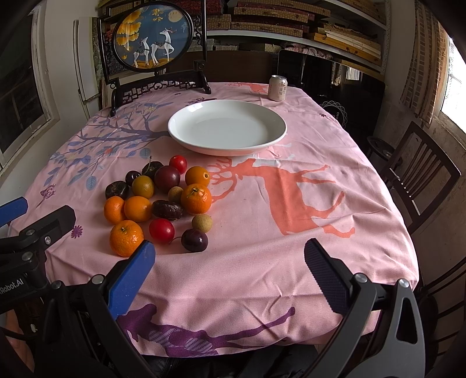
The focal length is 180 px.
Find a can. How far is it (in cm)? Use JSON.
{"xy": [277, 83], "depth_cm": 51.9}
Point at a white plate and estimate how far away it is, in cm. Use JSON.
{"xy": [217, 128], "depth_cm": 39.0}
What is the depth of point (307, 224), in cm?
22.6
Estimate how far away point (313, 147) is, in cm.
34.9
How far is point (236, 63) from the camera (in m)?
1.066
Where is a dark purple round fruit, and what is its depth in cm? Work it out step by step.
Pixel: (194, 240)
Opposite edges: (181, 240), (208, 240)
Span in pixels = 208 - 181 = 27 px
Actual span ≈ 3.0 cm
Distance = focal length * actual span / span in pixels = 180 * 3.0 / 27 = 20.0 cm
